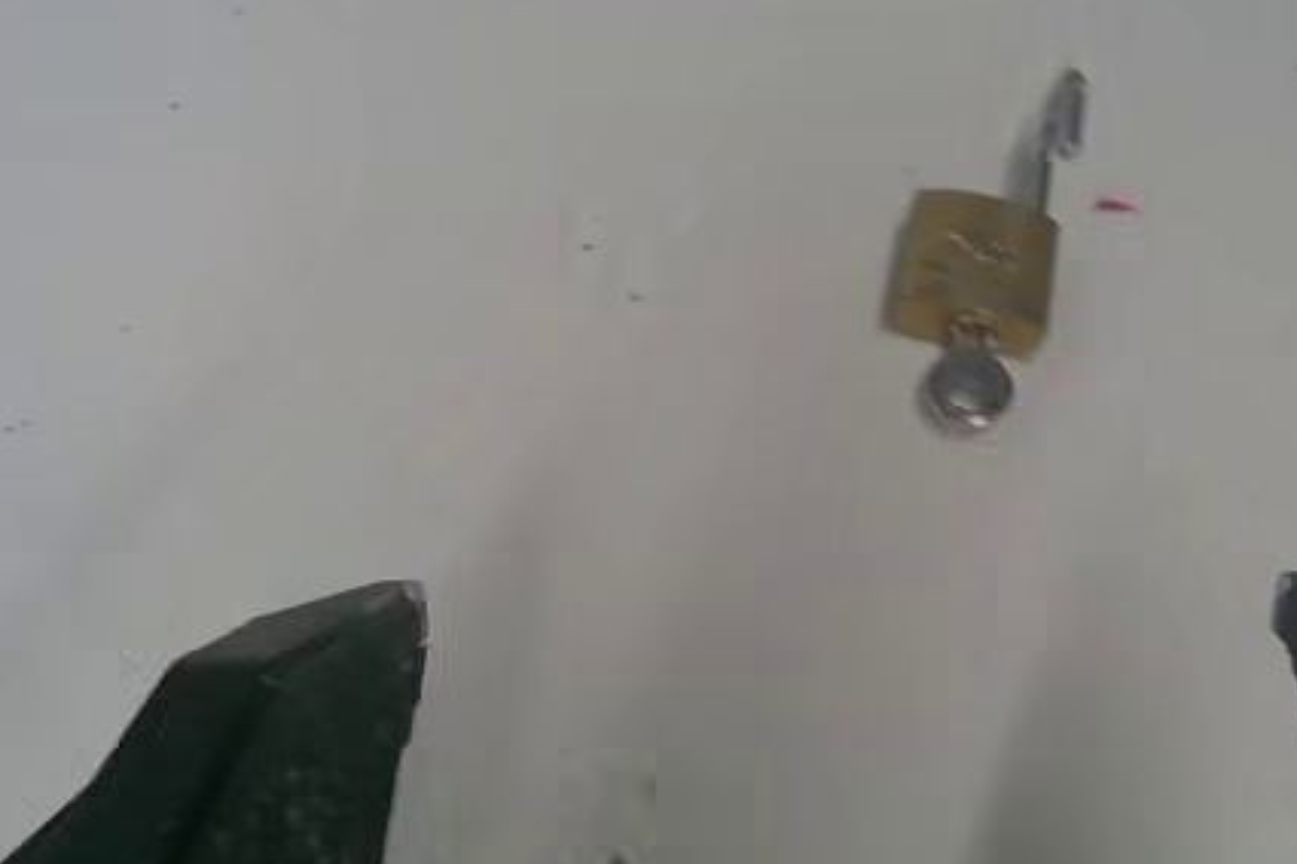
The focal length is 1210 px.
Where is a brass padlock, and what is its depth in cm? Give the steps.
Position in the image: (975, 257)
Endpoints: (906, 232), (1053, 258)
Span in the image = sqrt((1053 - 906)^2 + (258 - 232)^2) = 149 px
True span: about 2.4 cm
Depth = focal length * true span / span in the image = 1210 * 2.4 / 149 = 19.5 cm
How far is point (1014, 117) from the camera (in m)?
0.21
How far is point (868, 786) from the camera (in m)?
0.15
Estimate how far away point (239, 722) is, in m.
0.07
